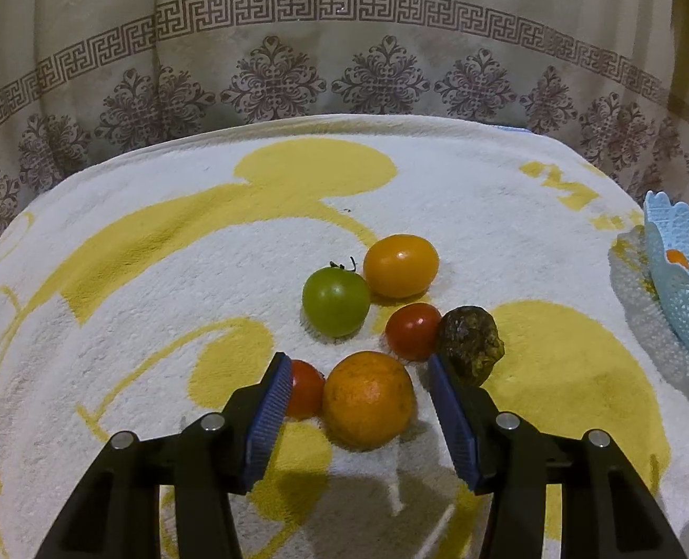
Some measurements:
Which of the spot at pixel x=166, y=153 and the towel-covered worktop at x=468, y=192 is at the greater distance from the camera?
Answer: The spot at pixel x=166, y=153.
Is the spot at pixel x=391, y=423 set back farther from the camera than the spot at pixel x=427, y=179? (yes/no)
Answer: No.
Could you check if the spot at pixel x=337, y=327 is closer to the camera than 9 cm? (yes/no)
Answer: No.
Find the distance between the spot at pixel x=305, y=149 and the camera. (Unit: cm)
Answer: 31.3 cm.
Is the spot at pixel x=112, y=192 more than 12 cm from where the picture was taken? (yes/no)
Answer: Yes.
